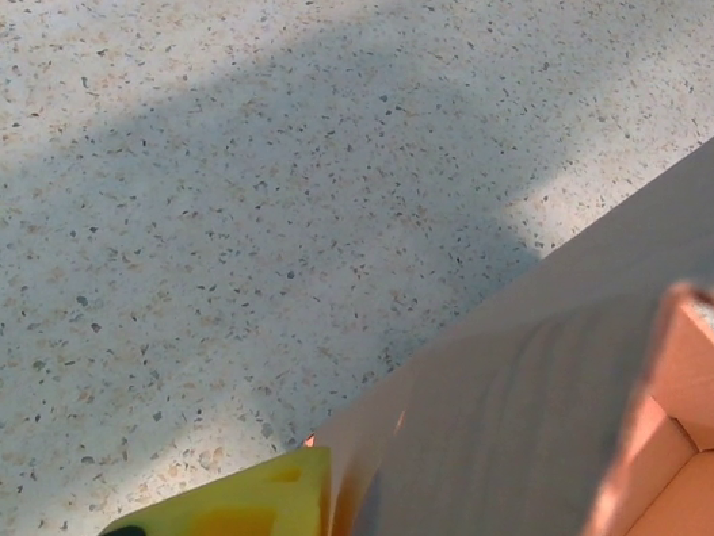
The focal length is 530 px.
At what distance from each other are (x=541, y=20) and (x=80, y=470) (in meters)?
0.34

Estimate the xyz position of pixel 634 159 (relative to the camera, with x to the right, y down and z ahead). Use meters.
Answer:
(0.154, -0.061, 0.298)

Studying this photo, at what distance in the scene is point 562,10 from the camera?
0.34 m

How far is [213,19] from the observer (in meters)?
0.26

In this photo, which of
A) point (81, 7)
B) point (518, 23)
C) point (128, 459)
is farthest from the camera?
point (518, 23)

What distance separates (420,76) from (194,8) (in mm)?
120

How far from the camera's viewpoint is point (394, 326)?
22.0cm

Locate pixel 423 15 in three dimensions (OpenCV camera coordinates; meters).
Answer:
(0.037, -0.143, 0.302)

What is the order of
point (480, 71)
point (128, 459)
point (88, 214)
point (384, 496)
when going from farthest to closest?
point (480, 71) → point (88, 214) → point (128, 459) → point (384, 496)

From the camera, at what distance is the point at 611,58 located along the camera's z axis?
329 mm

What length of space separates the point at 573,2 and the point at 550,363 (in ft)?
1.18

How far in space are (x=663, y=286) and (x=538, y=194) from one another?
23.1 centimetres

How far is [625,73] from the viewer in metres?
0.33

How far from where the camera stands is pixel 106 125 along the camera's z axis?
225mm

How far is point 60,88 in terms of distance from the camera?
0.23 m

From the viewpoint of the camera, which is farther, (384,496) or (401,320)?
(401,320)

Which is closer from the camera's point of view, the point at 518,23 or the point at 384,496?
the point at 384,496

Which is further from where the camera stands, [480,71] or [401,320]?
[480,71]

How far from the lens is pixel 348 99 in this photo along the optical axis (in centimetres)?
26.4

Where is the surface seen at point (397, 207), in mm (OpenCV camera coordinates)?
(19, -28, 245)

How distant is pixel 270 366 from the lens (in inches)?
7.90

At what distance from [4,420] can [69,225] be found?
75mm

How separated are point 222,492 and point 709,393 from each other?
0.21 metres
